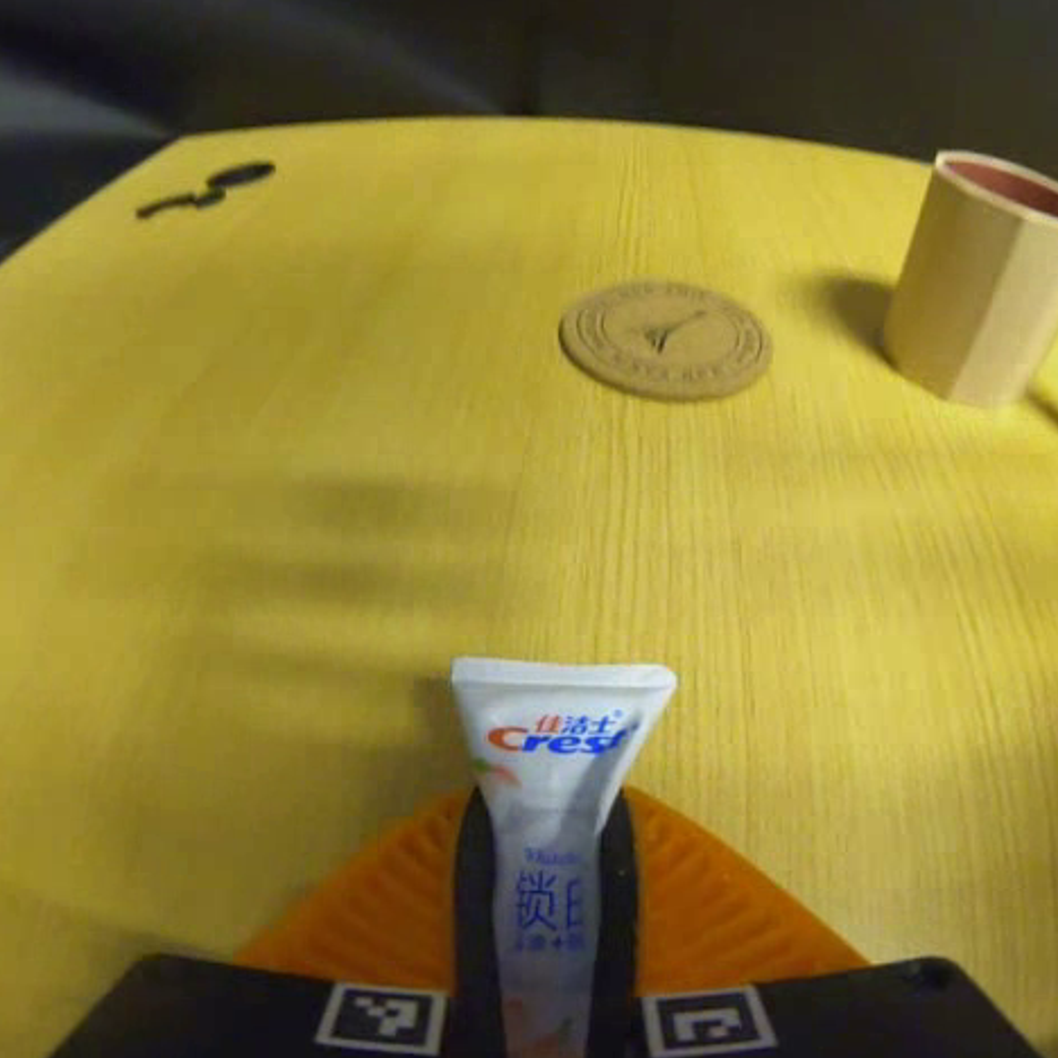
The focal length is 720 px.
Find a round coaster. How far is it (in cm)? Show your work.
Position in the image: (663, 342)
Opposite edges: (560, 331), (769, 351)
Apparent size = √((769 - 560)² + (351 - 331)²) = 210 px
Real size ≈ 9.4 cm
Distance = focal length × real size / apparent size = 720 × 9.4 / 210 = 32.2 cm
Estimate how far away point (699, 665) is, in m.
0.199
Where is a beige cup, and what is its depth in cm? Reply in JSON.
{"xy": [993, 276], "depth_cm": 24.4}
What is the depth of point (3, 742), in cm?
16.4
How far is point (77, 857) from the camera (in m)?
0.142
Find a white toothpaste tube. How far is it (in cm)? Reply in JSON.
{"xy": [559, 726], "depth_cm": 13.4}
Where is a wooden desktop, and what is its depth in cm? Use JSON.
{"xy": [129, 516], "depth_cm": 23.3}
